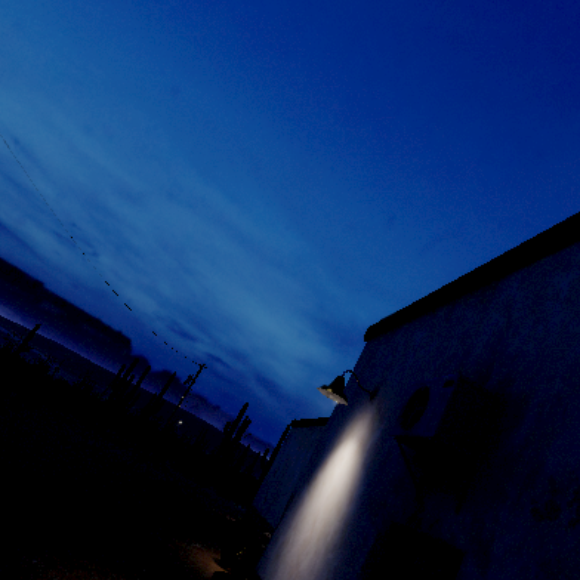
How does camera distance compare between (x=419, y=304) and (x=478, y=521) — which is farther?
(x=419, y=304)

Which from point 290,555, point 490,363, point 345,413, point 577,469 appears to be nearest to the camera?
point 577,469

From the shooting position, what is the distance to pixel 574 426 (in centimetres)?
266

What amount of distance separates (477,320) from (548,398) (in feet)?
5.67

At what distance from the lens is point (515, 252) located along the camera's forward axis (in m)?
4.55

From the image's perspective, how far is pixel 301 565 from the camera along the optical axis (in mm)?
5327

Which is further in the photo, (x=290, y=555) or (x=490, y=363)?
(x=290, y=555)

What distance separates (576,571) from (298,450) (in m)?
13.9

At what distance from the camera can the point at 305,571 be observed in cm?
511

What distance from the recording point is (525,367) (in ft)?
11.3

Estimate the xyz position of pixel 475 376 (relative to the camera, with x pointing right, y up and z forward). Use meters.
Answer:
(1.68, -0.79, 4.07)

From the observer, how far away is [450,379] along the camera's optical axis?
11.6 ft

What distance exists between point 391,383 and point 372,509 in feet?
5.99

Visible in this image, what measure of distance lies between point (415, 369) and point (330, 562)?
90.5 inches

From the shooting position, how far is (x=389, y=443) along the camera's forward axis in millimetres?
4967

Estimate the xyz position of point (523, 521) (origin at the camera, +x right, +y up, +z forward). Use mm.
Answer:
(1388, -1373, 2608)

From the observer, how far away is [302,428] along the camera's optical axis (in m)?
16.5

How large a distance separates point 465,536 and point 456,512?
0.72ft

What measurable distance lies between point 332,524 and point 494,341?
279cm

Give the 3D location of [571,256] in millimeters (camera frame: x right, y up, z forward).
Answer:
(2329, 260, 3731)

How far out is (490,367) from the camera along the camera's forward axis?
3.92m

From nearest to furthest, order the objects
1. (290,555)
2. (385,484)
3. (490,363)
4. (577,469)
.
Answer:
(577,469), (490,363), (385,484), (290,555)

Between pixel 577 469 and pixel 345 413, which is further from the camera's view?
pixel 345 413
